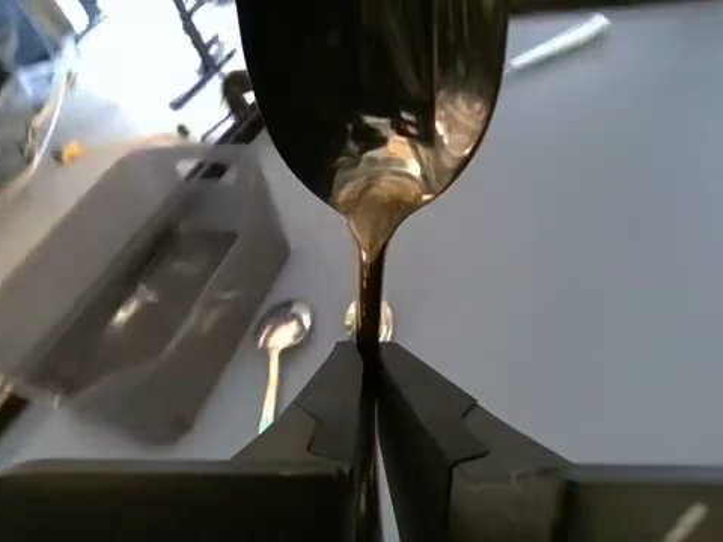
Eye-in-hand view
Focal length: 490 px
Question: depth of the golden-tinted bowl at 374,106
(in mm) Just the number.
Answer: 89

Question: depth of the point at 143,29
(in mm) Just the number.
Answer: 3710

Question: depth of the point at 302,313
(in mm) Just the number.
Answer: 313

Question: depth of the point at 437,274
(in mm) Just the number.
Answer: 311

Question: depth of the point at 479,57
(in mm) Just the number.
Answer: 87

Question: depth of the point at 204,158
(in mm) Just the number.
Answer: 349

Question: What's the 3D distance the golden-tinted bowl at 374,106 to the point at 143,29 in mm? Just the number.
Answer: 4430

